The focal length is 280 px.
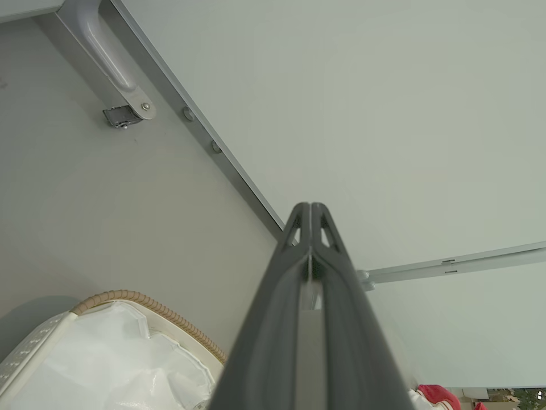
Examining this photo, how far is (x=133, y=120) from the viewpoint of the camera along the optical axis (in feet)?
1.718

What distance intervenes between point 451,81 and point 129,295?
0.600 m

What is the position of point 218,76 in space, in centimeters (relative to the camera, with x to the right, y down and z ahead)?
(-11.1, -26.3, 57.0)

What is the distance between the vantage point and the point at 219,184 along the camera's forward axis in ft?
2.472

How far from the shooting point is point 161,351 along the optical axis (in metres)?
0.420

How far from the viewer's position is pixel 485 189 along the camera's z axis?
58.1cm

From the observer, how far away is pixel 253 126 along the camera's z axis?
625 millimetres

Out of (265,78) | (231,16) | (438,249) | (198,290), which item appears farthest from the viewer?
(438,249)

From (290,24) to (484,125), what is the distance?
41.4 centimetres

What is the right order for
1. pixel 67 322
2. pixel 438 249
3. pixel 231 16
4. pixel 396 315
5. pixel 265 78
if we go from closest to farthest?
pixel 67 322
pixel 231 16
pixel 265 78
pixel 438 249
pixel 396 315

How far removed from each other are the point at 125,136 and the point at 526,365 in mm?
1650

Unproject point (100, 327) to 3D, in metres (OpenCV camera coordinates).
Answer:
(-0.214, 0.153, 0.364)

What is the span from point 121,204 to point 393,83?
0.544m

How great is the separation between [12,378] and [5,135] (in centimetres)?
33.6

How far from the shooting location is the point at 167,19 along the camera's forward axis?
520 millimetres

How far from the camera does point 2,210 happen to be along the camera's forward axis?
38.8 centimetres

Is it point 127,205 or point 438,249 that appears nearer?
point 127,205

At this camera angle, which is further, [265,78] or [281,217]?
[281,217]

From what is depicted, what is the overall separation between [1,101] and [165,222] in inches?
12.23

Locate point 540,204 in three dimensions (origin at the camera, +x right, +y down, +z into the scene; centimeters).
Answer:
(61.9, 0.0, 56.6)

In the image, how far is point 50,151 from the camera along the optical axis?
451 mm

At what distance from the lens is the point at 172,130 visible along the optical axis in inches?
26.12

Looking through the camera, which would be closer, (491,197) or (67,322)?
(67,322)
